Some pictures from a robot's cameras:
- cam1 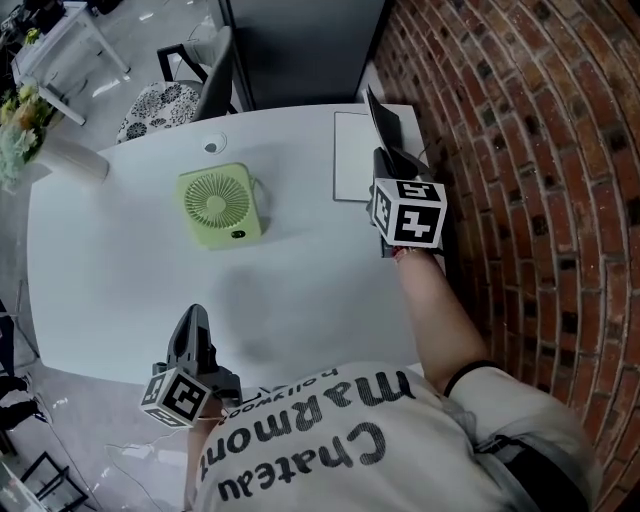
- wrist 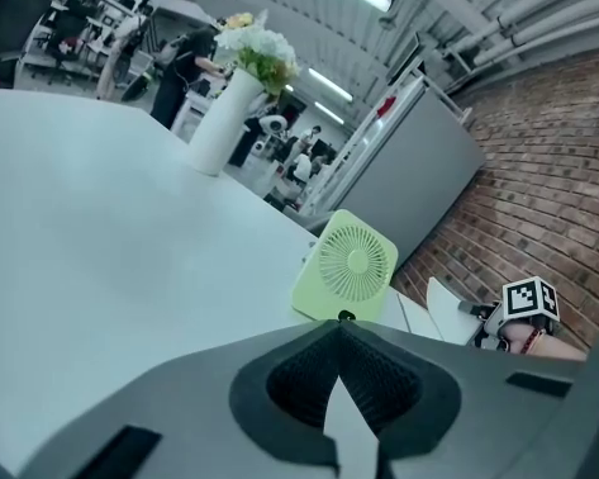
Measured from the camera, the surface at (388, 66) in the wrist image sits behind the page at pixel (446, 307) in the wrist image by 182.5 cm.
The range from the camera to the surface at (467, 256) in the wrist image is 63.6 cm.
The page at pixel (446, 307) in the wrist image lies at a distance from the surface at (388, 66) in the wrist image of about 360.0 cm.
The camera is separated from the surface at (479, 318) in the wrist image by 25.1 cm.
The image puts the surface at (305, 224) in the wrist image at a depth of 61.3 cm.
